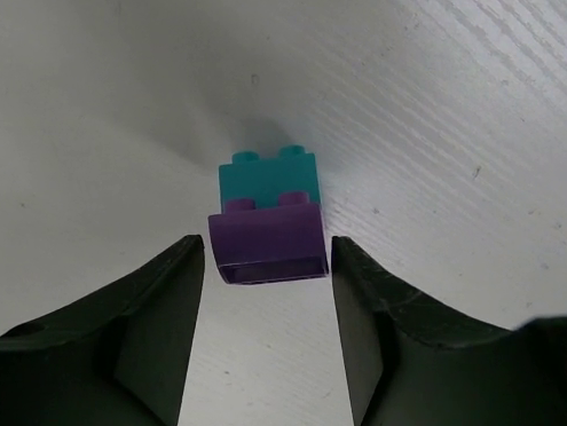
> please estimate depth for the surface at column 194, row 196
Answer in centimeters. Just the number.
17.8
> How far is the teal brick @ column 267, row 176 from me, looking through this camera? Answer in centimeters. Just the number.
14.1
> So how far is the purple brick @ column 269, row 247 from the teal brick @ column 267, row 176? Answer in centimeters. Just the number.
2.6
